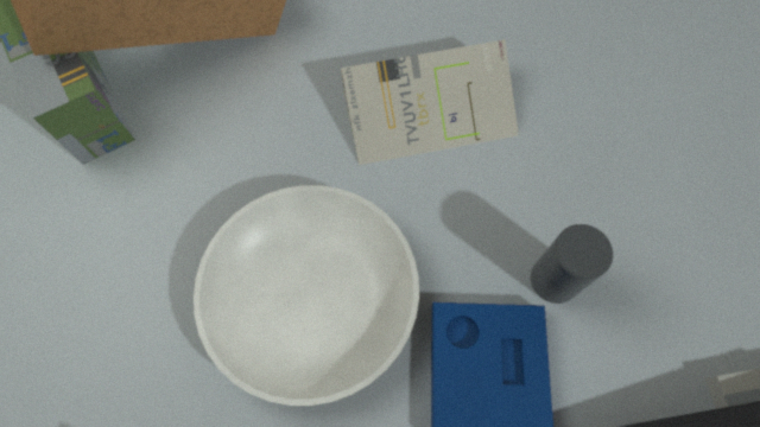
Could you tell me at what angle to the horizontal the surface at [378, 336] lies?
36°

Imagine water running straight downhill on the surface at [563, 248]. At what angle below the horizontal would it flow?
1°

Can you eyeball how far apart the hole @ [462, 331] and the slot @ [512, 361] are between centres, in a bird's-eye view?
2.9 centimetres

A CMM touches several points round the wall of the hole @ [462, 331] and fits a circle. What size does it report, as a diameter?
1.7 centimetres

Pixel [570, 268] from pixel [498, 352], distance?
6.0 centimetres

